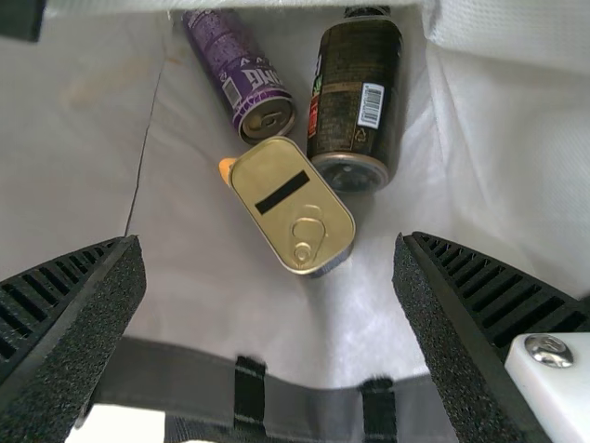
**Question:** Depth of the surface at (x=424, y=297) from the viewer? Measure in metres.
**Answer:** I'd estimate 0.091 m.

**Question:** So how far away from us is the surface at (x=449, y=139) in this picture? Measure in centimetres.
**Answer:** Close to 28.4 cm.

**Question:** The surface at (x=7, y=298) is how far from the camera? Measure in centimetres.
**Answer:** About 7.8 cm from the camera.

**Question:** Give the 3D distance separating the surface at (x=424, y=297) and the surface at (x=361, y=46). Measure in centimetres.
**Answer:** 22.4 cm or so.

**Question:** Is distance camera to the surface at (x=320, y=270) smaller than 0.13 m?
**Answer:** nope

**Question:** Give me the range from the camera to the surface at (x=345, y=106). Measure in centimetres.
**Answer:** The surface at (x=345, y=106) sits about 25.1 cm away.

